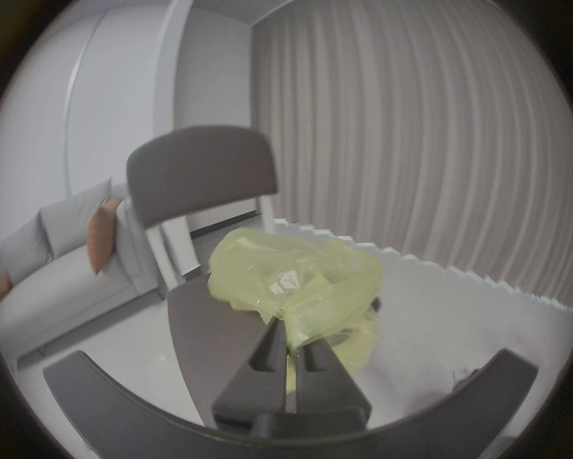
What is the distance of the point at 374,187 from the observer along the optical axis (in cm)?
114.0

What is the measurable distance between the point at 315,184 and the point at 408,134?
0.927m

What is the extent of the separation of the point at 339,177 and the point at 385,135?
0.518m

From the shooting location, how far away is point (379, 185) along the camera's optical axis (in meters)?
1.116

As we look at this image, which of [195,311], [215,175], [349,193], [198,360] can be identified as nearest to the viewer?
[198,360]

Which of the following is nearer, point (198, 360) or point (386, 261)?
point (198, 360)

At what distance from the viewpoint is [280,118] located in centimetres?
145.1

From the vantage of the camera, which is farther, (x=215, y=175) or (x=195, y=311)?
(x=215, y=175)

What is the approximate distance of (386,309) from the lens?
697 mm

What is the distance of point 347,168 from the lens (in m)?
1.227

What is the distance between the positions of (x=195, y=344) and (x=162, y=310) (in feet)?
2.726

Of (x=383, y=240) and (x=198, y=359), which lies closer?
(x=198, y=359)

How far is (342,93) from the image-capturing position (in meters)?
0.997

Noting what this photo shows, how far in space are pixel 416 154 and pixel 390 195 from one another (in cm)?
37.2

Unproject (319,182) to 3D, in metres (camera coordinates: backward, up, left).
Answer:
(-1.435, 0.464, -0.319)

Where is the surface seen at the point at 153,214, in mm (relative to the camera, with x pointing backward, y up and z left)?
(-281, 36, 300)

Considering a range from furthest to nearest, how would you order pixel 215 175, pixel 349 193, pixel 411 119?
pixel 349 193
pixel 411 119
pixel 215 175

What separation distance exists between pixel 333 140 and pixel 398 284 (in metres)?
1.273

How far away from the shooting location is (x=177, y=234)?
0.861 meters

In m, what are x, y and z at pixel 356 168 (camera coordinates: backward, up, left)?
(-1.201, 0.524, -0.596)

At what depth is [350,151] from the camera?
3.816 feet

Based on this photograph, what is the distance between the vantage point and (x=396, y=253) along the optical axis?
45.71 inches

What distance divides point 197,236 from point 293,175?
51.46 inches
